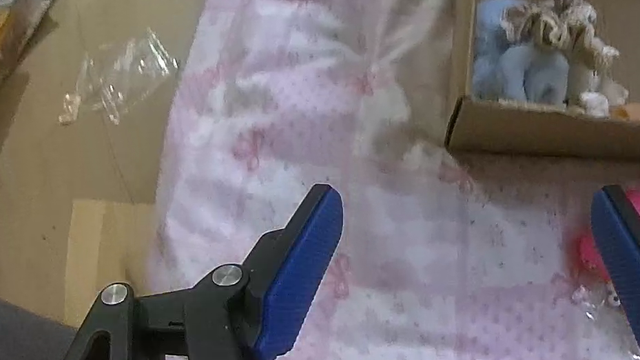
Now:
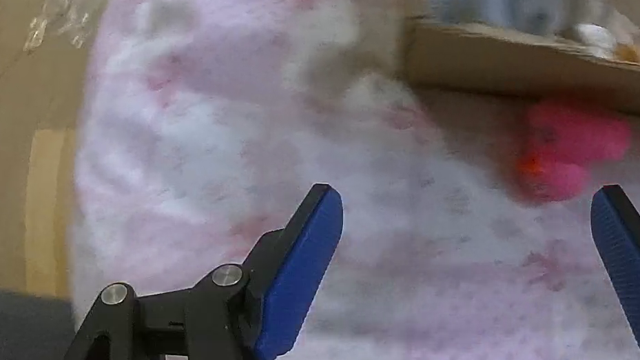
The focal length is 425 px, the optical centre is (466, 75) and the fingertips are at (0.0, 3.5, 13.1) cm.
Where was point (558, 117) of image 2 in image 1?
[570, 167]
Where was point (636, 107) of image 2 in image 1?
[633, 155]
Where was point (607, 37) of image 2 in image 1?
[604, 101]
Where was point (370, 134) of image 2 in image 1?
[425, 188]
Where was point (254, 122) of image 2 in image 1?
[331, 182]
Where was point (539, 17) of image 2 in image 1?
[548, 91]
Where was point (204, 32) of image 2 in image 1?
[282, 112]
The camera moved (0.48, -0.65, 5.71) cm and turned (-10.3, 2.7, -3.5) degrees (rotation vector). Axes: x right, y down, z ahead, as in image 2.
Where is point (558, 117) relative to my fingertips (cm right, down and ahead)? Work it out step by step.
Same point in image 1: (570, 167)
Lens distortion: too large to triangulate
Depth ≈ 16.6 cm
Right of the camera = (x − centre x) × depth / focal length = (558 − 466) × 16.6 / 425 = 3.6 cm
Down from the camera = (y − centre y) × depth / focal length = (117 − 75) × 16.6 / 425 = 1.6 cm
From the fingertips = (right, down, depth) − fingertips = (3.6, 1.6, 16.6) − (0.0, 3.5, 13.1) = (3.6, -1.9, 3.5) cm
Would the fingertips close on that exact spot? no
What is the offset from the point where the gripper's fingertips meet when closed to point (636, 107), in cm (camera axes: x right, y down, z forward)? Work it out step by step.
Same point in image 1: (633, 155)
Lens distortion: too large to triangulate
Depth ≈ 17.7 cm
Right of the camera ≈ 7.6 cm
Down from the camera ≈ 1.4 cm
From the fingertips = (right, down, depth) − fingertips = (7.6, 1.4, 17.7) − (0.0, 3.5, 13.1) = (7.6, -2.1, 4.6) cm
Would the fingertips close on that exact spot? no
